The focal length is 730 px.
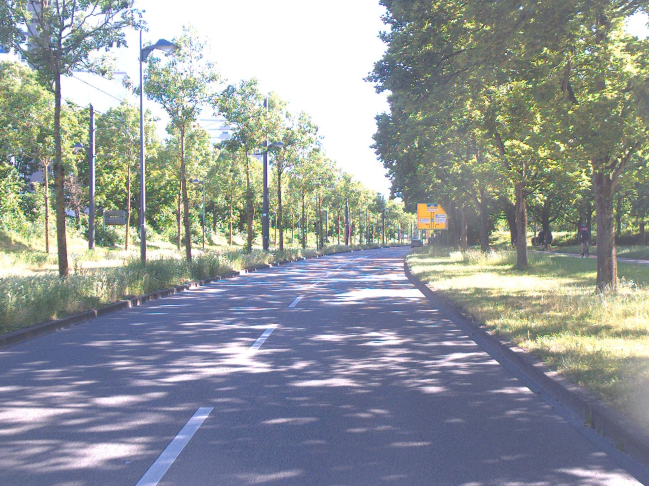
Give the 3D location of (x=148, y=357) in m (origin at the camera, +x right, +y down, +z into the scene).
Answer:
(-2.16, 1.34, 9.08)

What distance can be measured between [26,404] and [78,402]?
433 mm

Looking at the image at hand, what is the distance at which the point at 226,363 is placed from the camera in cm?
870

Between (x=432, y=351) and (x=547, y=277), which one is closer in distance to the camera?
(x=432, y=351)

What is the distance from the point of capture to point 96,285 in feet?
48.3

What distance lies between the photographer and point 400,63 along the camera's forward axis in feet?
61.9

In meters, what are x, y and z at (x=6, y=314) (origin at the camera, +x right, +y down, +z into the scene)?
(-4.48, 0.95, 10.46)

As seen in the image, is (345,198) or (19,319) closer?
(19,319)

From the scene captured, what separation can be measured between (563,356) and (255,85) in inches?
1134

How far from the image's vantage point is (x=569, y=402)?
670 centimetres

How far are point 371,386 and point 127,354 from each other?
3.61 meters

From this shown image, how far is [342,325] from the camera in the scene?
12192 mm

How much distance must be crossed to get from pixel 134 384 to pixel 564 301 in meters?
8.80

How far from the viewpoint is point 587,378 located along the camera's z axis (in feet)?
22.7

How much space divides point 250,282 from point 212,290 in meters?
3.04

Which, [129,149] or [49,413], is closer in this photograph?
[49,413]

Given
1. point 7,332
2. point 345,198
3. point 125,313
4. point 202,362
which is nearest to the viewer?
point 202,362

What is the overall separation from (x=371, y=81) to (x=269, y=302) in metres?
6.53

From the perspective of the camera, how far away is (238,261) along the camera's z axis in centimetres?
2867

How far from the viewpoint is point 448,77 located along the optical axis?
20249 mm

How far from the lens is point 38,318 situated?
1133 centimetres

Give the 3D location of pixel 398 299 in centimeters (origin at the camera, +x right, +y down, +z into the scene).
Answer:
(174, 126, 1713)

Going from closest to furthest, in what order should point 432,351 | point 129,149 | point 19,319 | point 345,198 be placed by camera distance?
point 432,351
point 19,319
point 129,149
point 345,198
